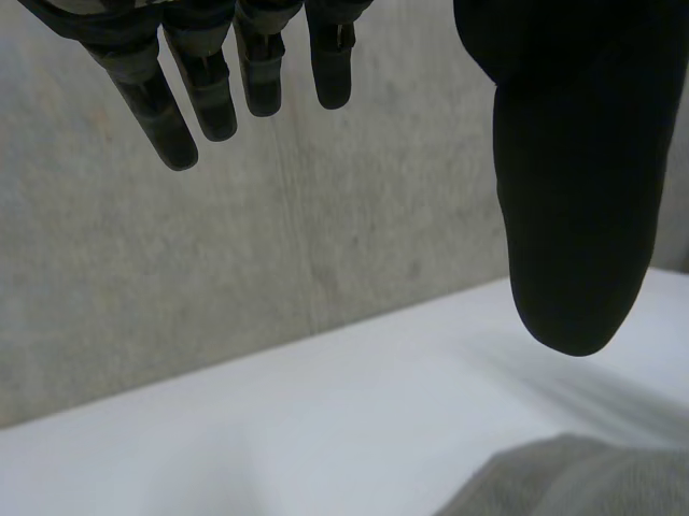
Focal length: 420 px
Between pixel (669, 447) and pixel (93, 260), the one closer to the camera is pixel (669, 447).
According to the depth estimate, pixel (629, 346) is fifty-five centimetres from the camera.
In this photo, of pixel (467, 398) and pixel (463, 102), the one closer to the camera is pixel (467, 398).
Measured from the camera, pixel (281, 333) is seventy-three centimetres away.
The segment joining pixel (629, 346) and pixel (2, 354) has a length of eighty-five centimetres.
